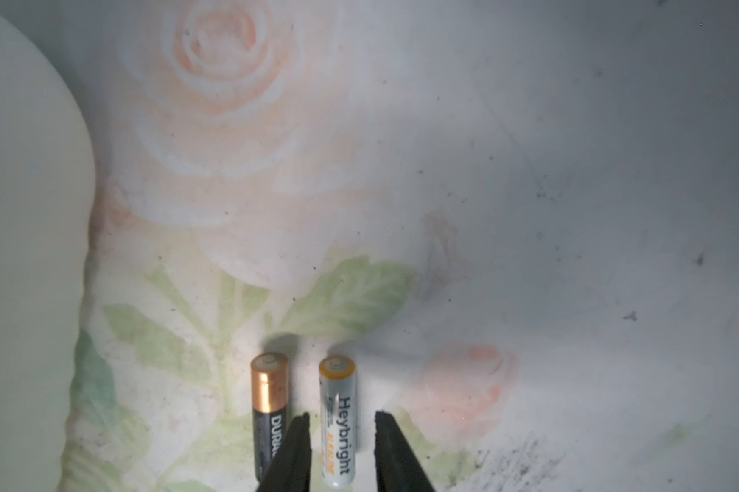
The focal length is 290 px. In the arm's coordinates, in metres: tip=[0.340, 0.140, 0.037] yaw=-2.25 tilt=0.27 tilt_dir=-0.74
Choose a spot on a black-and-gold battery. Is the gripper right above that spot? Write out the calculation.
Black-and-gold battery: at (269, 397)
Spot straight below the gripper: (334, 400)
Gap right in the image: about -0.024 m
Gap up in the image: about 0.001 m
Image right, in the arm's axes = (cos(yaw), sin(yaw)) = (cos(-2.25), sin(-2.25)) = (-0.628, -0.778)
Image up, in the arm's axes = (-sin(yaw), cos(yaw)) = (0.778, -0.628)
Move = gap right * image right + gap up * image up = -0.024 * (-0.628, -0.778) + 0.001 * (0.778, -0.628) = (0.016, 0.018) m
Goal = tip + move = (0.340, 0.140) + (0.016, 0.018) = (0.356, 0.158) m
Length of the move = sqrt(0.016^2 + 0.018^2) = 0.024 m
Lined up (within 0.02 m)? 0.024 >= 0.02, so no
